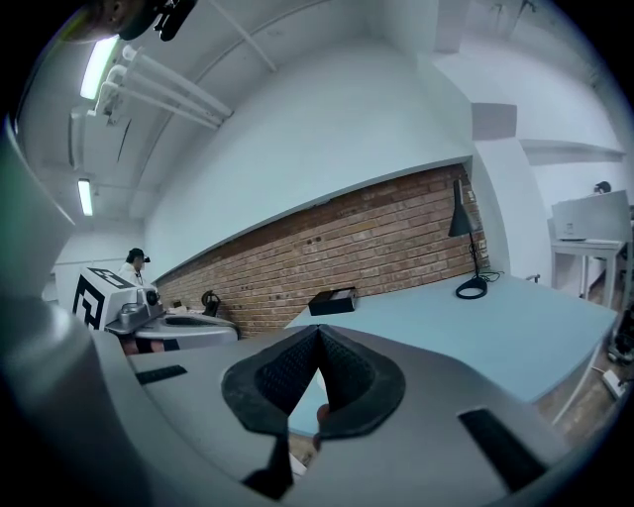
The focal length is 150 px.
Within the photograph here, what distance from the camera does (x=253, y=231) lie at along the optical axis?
1202 millimetres

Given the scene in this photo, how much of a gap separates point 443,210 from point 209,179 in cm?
198.1

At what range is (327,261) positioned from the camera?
0.99 meters

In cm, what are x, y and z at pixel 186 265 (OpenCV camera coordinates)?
(-188.0, 20.3, 170.9)

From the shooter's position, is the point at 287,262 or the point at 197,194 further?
the point at 197,194

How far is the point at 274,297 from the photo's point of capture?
1161mm

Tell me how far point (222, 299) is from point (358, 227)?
1551 millimetres

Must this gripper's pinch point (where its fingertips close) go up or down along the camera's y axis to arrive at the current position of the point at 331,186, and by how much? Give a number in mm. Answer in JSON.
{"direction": "up", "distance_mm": 427}

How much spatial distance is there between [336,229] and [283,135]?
79.2cm

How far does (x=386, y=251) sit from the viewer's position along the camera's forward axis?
85.5 cm

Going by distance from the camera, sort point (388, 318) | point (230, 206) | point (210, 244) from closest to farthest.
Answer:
1. point (388, 318)
2. point (230, 206)
3. point (210, 244)

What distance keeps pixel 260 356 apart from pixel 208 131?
234.8 cm

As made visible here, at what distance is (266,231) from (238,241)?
0.36 m

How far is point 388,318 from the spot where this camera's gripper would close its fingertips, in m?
0.60

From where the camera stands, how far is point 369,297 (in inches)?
34.30

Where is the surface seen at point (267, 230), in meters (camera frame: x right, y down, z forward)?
(-0.408, -0.170, 1.146)

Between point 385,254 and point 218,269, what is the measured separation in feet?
5.20

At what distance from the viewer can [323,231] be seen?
0.99m

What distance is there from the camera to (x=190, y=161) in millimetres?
1402

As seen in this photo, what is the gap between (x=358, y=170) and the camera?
0.76 meters

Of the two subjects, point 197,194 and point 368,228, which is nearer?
point 368,228

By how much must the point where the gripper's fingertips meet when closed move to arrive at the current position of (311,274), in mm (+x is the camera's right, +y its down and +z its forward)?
(-48, 109, 929)

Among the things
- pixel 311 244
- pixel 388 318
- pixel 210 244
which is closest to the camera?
pixel 388 318

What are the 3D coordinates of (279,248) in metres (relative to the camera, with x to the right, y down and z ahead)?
(-0.301, -0.027, 1.116)

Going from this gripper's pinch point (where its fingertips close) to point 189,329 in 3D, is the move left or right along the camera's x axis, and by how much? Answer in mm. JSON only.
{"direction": "left", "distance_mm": 122}

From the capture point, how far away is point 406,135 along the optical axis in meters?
0.64
